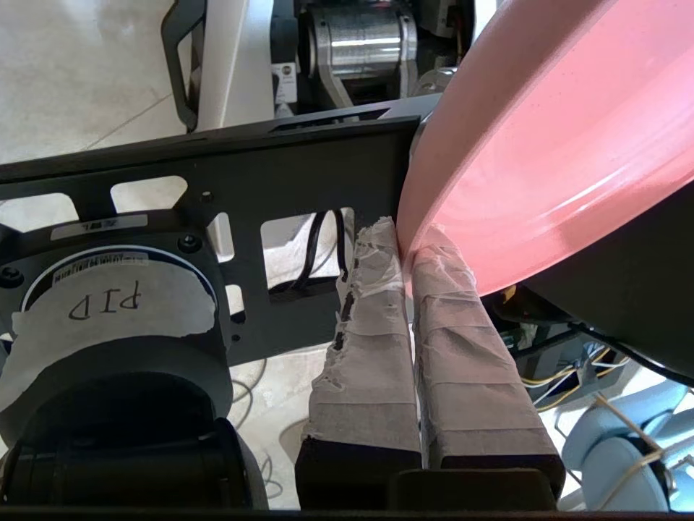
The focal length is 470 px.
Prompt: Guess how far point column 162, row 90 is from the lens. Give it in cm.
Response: 86.0

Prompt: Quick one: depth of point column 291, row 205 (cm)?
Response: 25.4

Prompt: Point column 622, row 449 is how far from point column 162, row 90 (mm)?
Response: 1587

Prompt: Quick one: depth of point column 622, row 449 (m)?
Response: 1.406

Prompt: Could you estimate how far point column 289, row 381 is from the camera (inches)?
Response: 58.6

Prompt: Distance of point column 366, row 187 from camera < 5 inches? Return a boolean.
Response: False

